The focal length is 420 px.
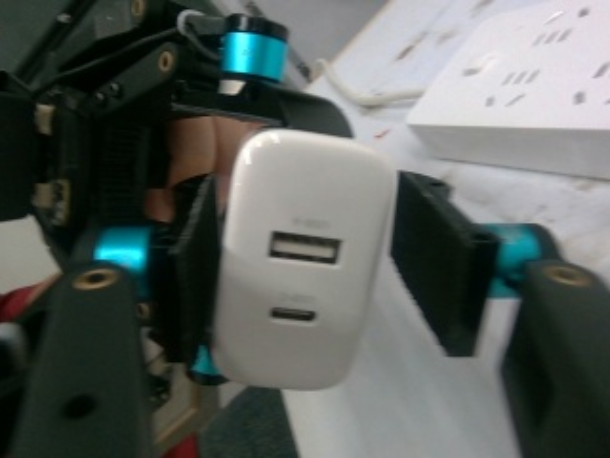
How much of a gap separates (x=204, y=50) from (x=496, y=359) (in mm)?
147

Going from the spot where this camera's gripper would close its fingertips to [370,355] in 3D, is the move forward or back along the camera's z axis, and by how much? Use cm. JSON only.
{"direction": "forward", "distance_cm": 8.7}

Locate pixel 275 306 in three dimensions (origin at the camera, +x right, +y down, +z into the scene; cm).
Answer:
(-0.6, 1.6, 8.5)

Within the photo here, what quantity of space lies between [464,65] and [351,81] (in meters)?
0.21

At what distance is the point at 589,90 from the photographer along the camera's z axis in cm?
16.9

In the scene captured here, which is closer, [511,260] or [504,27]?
[511,260]

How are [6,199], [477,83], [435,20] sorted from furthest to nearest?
[435,20], [477,83], [6,199]

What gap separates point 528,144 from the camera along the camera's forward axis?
0.19m

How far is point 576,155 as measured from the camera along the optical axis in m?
0.17

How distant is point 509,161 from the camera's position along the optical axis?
20.6cm

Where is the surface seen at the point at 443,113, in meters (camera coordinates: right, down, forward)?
(0.073, -0.062, 0.227)

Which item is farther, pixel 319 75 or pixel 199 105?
pixel 319 75

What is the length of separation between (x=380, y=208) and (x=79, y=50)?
12.1 centimetres

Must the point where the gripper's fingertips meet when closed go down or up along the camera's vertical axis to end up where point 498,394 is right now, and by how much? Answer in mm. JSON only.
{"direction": "down", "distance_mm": 52}

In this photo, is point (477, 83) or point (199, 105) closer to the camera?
point (199, 105)

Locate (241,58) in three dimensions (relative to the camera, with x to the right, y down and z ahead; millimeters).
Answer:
(-17, -45, 108)

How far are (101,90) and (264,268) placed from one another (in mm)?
95

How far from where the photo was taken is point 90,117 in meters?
0.14

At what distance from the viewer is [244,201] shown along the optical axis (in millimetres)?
80

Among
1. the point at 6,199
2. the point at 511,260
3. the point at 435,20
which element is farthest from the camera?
the point at 435,20

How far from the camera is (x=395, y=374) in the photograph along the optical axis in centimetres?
18.4

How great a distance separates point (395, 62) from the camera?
38.9 centimetres

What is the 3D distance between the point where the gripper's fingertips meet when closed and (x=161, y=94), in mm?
61

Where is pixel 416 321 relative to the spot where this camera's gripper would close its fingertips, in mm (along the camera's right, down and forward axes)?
(50, 36, 81)

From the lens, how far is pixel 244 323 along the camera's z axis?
0.286 ft

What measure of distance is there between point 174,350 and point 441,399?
0.371ft

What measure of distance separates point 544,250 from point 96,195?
13.7cm
